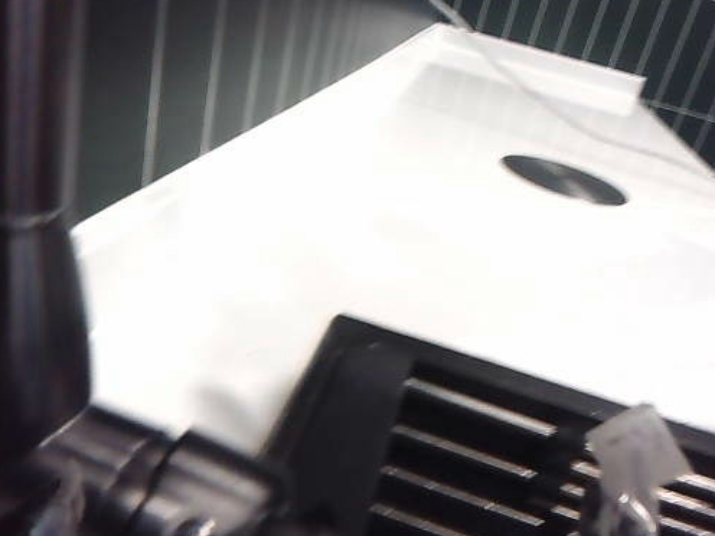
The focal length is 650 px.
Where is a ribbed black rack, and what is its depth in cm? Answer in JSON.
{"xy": [449, 460], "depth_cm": 38.1}
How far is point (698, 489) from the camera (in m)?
0.357
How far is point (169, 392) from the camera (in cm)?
31.1
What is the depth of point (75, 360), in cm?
15.7
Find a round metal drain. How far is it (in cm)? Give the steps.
Pixel: (564, 179)
Endpoints: (504, 159), (625, 200)
Size in the image = sqrt((625 - 504)^2 + (200 - 159)^2) = 128 px
Real size ≈ 16.3 cm
Distance = focal length * real size / size in the image = 650 * 16.3 / 128 = 82.8 cm
